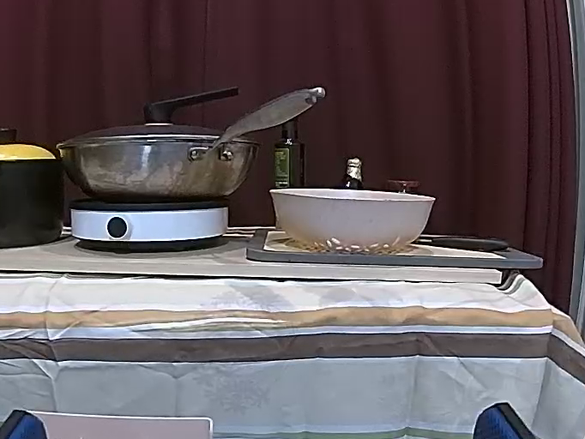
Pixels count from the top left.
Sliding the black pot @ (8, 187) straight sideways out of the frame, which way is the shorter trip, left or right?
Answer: Left.
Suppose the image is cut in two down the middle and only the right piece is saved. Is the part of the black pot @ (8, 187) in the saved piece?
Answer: No.
